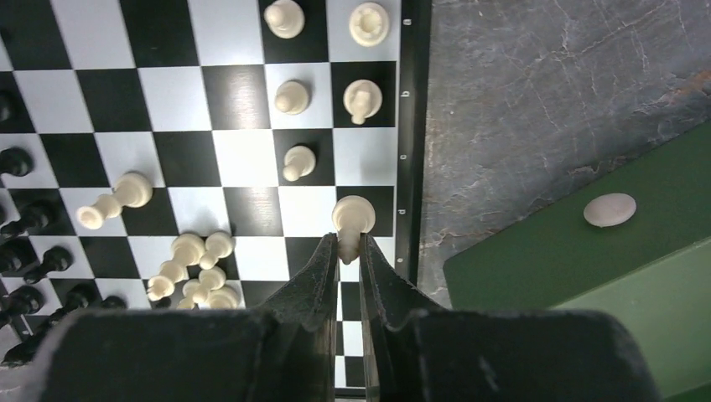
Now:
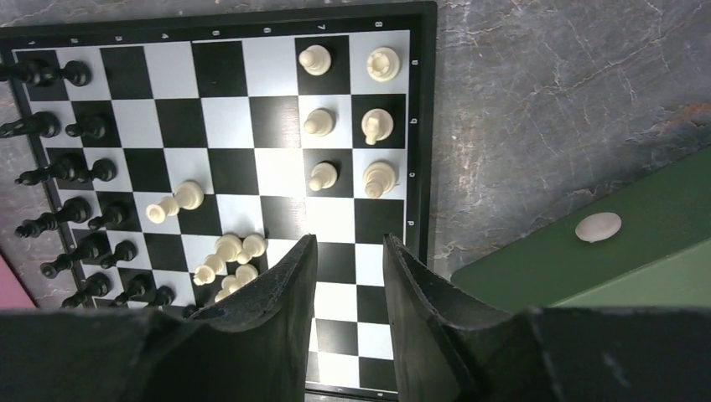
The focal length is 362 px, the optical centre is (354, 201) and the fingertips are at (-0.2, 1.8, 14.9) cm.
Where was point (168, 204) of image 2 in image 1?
[106, 204]
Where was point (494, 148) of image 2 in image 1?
[492, 124]
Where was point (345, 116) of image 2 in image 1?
[324, 90]
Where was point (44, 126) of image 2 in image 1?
out of view
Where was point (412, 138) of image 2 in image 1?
[403, 115]
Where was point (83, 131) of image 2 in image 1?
out of view
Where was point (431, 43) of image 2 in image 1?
[426, 0]
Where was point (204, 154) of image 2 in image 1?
[148, 139]
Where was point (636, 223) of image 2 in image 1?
[653, 205]
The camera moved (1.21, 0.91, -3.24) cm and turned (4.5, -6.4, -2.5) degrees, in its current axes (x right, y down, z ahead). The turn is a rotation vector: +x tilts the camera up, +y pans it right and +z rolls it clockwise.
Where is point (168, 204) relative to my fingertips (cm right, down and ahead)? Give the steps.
In image 1: (106, 204)
Lens distortion: small
With the camera's turn undone = (106, 204) rotated by (-4.5, 6.4, 2.5) degrees = (160, 222)
Disparity in y = 222 - 204 = 18 px
Pixels from centre = 222 - 201 = 21 px
Depth = (focal length * move down - pixels from centre * move ahead) / disparity = (362 * 0.91 - 21 * (-3.24)) / 18 = (329.42 - (-68.04)) / 18 = 397.46 / 18 = 22.1 cm
Right of the camera = (x - centre x) * depth / focal length = (168 - 354) * 22.1 / 362 = -11.4 cm
Down from the camera = (y - centre y) * depth / focal length = (204 - 201) * 22.1 / 362 = 0.2 cm
Offset = (right, down, depth) - fingertips = (-11.4, 0.2, 22.1) - (-0.2, 1.8, 14.9) = (-11.2, -1.6, 7.2) cm
Between the fingers? no
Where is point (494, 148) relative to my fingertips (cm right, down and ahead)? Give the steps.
In image 1: (492, 124)
Lens distortion: small
With the camera's turn undone = (492, 124) rotated by (-4.5, 6.4, 2.5) degrees = (541, 157)
Disparity in x = 541 - 494 = 47 px
Pixels from centre = 541 - 354 = 187 px
Depth = (focal length * move right - pixels from centre * move ahead) / disparity = (362 * 1.21 - 187 * (-3.24)) / 47 = (438.02 - (-605.88)) / 47 = 1043.9 / 47 = 22.2 cm
Right of the camera = (x - centre x) * depth / focal length = (494 - 354) * 22.2 / 362 = 8.6 cm
Down from the camera = (y - centre y) * depth / focal length = (148 - 201) * 22.2 / 362 = -3.3 cm
Offset = (right, down, depth) - fingertips = (8.6, -3.3, 22.2) - (-0.2, 1.8, 14.9) = (8.8, -5.1, 7.3) cm
Between the fingers? no
